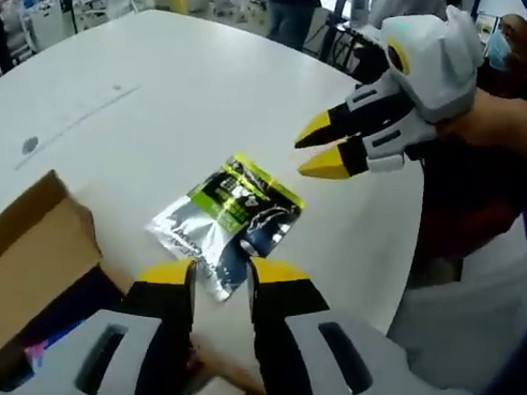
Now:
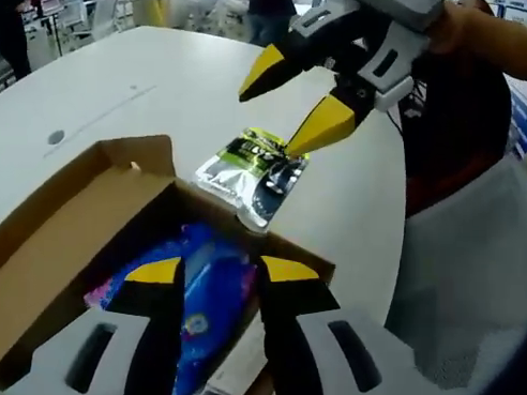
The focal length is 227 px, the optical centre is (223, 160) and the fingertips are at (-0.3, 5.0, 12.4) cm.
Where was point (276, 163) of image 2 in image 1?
[261, 212]
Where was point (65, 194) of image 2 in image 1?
[29, 220]
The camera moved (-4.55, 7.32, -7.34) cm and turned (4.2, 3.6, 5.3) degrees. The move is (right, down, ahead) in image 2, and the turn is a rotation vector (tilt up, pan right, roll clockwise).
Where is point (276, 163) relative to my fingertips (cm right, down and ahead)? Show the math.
Same point in image 1: (261, 212)
Lens distortion: small
With the camera's turn undone = (261, 212) rotated by (-4.2, -3.6, -5.3) degrees = (253, 226)
Disparity in y = 226 - 163 = 63 px
Pixels from centre = 226 - 160 = 66 px
Depth = (focal length * move down - pixels from centre * move ahead) / disparity = (227 * 7.32 - 66 * (-7.34)) / 63 = (1661.64 - (-484.44)) / 63 = 2146.08 / 63 = 34.1 cm
Right of the camera ≈ 8.2 cm
Down from the camera ≈ 0.5 cm
Offset = (right, down, depth) - fingertips = (8.2, 0.5, 34.1) - (-0.3, 5.0, 12.4) = (8.5, -4.5, 21.7) cm
Is that point where the fingertips would close? no
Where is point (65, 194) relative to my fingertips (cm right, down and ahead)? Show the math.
Same point in image 1: (29, 220)
Lens distortion: too large to triangulate
Depth ≈ 23.6 cm
Right of the camera ≈ -20.1 cm
Down from the camera ≈ 4.4 cm
Offset = (right, down, depth) - fingertips = (-20.1, 4.4, 23.6) - (-0.3, 5.0, 12.4) = (-19.8, -0.6, 11.2) cm
Is that point where the fingertips would close? no
